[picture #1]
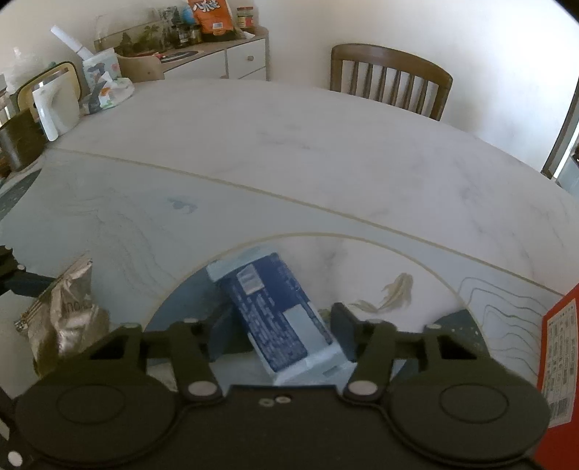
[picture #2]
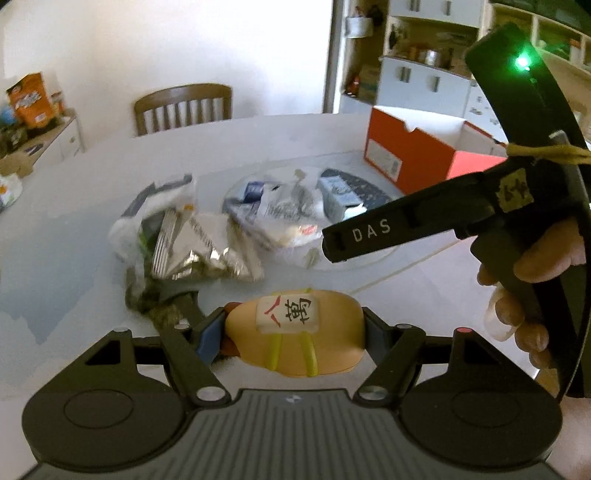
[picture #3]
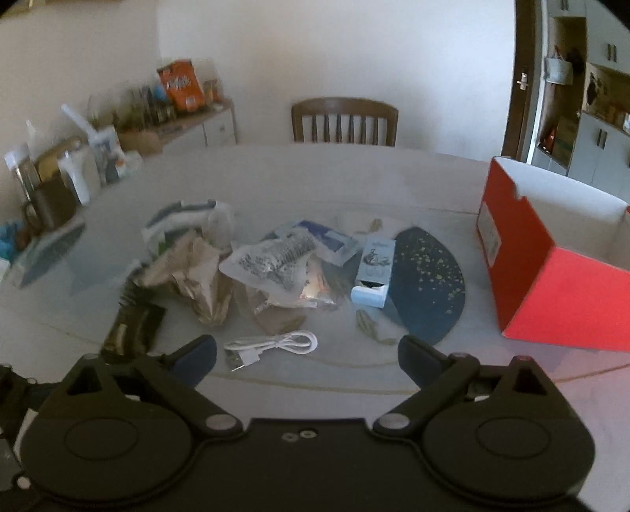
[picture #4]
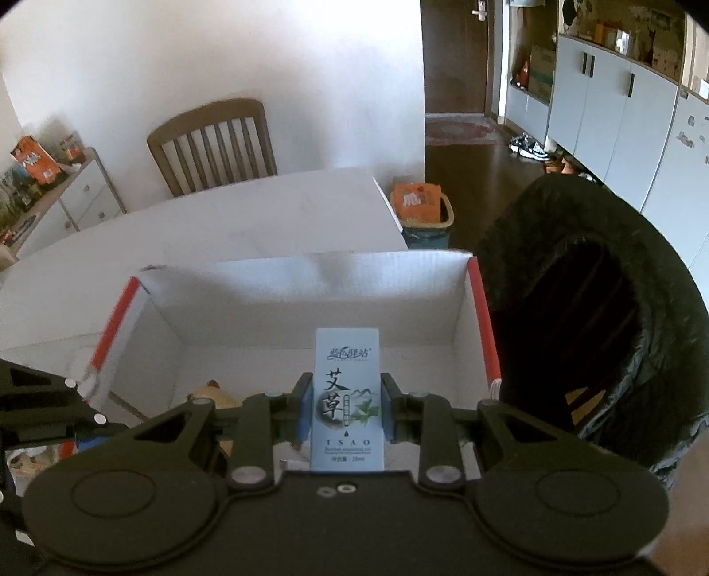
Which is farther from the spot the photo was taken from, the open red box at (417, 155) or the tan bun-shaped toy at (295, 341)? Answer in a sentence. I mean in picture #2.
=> As for the open red box at (417, 155) and the tan bun-shaped toy at (295, 341), the farther away is the open red box.
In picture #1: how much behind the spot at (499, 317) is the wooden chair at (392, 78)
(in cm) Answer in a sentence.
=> Subtracting the depth of the spot at (499, 317) from that of the wooden chair at (392, 78) gives 70.5 cm.
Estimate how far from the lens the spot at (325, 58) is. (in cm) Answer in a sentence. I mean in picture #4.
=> By my estimate, the spot at (325, 58) is 87.2 cm from the camera.
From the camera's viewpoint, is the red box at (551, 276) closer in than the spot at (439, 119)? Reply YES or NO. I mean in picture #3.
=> YES
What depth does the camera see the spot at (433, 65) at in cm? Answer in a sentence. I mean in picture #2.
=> Relative to the camera, the spot at (433, 65) sits at a depth of 182.9 cm.
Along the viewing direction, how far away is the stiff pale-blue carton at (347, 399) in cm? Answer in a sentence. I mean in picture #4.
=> The distance between the lens and the stiff pale-blue carton at (347, 399) is 12.7 cm.
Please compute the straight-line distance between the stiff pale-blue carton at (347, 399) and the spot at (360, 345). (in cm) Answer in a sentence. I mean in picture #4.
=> distance from the stiff pale-blue carton at (347, 399) to the spot at (360, 345) is roughly 2.5 cm
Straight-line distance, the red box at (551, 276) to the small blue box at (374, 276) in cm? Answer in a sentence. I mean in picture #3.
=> The 3D distance between the red box at (551, 276) and the small blue box at (374, 276) comes to 15.9 cm.
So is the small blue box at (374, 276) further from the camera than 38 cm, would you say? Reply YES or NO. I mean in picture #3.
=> NO
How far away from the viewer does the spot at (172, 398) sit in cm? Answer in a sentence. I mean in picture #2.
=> The distance from the camera to the spot at (172, 398) is 5.5 cm.
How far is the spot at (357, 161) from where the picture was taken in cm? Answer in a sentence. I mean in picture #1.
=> The spot at (357, 161) is at a depth of 28.6 cm.
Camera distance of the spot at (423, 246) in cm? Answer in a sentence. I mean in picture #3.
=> The camera's distance to the spot at (423, 246) comes out to 34.5 cm.
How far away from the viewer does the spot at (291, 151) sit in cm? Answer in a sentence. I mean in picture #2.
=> The z-distance from the camera to the spot at (291, 151) is 51.4 cm.
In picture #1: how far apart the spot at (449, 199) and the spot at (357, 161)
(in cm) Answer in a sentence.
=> The real-world distance between the spot at (449, 199) and the spot at (357, 161) is approximately 10.8 cm.
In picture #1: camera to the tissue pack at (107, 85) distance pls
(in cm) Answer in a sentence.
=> The picture puts the tissue pack at (107, 85) at a depth of 42.5 cm.
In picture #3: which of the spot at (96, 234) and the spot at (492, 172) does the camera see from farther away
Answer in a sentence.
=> Between the spot at (96, 234) and the spot at (492, 172), the greater distance from the camera belongs to the spot at (96, 234).
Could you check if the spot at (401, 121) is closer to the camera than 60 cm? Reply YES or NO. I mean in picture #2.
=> YES
